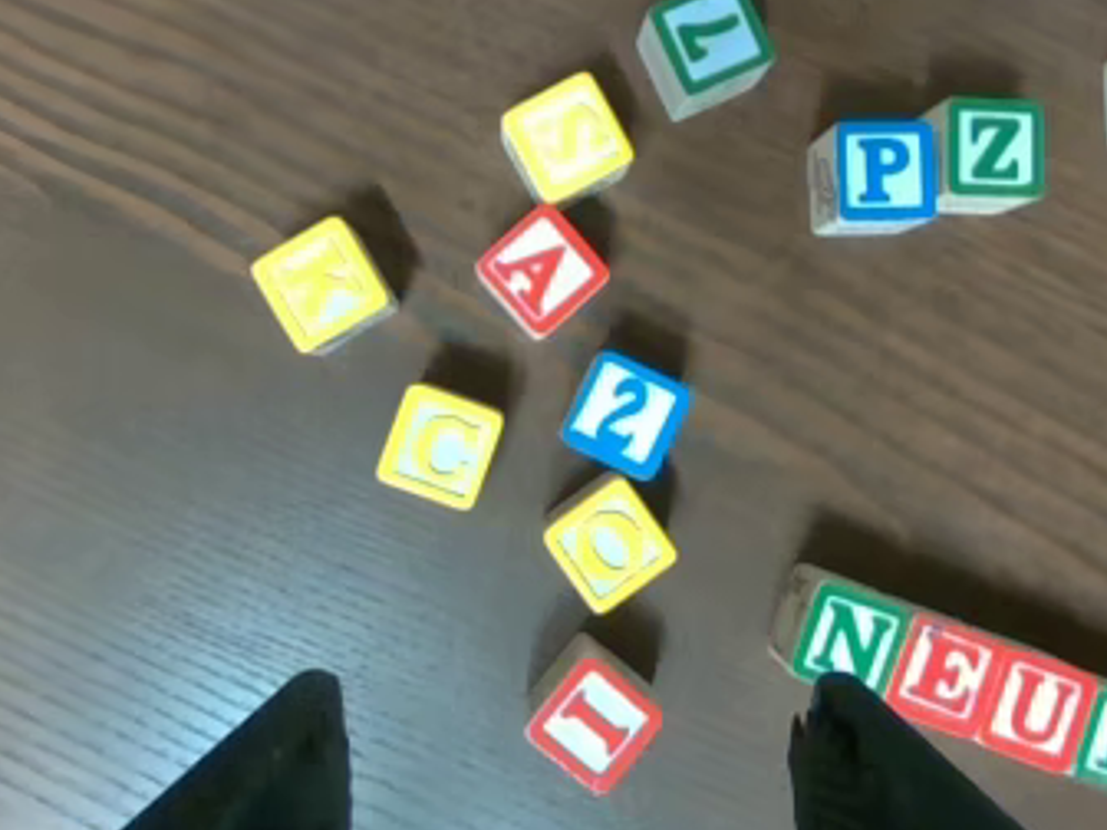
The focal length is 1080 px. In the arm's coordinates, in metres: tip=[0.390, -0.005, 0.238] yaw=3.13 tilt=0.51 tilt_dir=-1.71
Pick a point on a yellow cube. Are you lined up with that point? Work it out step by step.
Yellow cube: at (443, 439)
Going straight down, the gripper lands at: (504, 504)
Gap right in the picture ≈ -0.018 m
Gap up in the picture ≈ 0.021 m
Picture right, in the arm's axes = (cos(yaw), sin(yaw)) = (cos(3.13), sin(3.13)) = (-1.000, 0.012)
Picture up, in the arm's axes = (-sin(yaw), cos(yaw)) = (-0.012, -1.000)
Move = gap right × picture right + gap up × picture up = -0.018 × (-1.000, 0.012) + 0.021 × (-0.012, -1.000) = (0.018, -0.021) m
New position = tip + move = (0.390, -0.005) + (0.018, -0.021) = (0.408, -0.026) m
Distance to move = √(0.018² + (-0.021)²) = 0.028 m
Lined up (within 0.02 m)? 0.028 ≥ 0.02, so no
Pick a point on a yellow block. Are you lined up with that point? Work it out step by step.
Yellow block: at (317, 278)
Going straight down, the gripper lands at: (504, 504)
Gap right in the picture ≈ -0.055 m
Gap up in the picture ≈ 0.066 m
Picture right, in the arm's axes = (cos(yaw), sin(yaw)) = (cos(3.13), sin(3.13)) = (-1.000, 0.012)
Picture up, in the arm's axes = (-sin(yaw), cos(yaw)) = (-0.012, -1.000)
Move = gap right × picture right + gap up × picture up = -0.055 × (-1.000, 0.012) + 0.066 × (-0.012, -1.000) = (0.054, -0.067) m
New position = tip + move = (0.390, -0.005) + (0.054, -0.067) = (0.444, -0.072) m
Distance to move = √(0.054² + (-0.067)²) = 0.086 m
Lined up (within 0.02 m)? 0.086 ≥ 0.02, so no
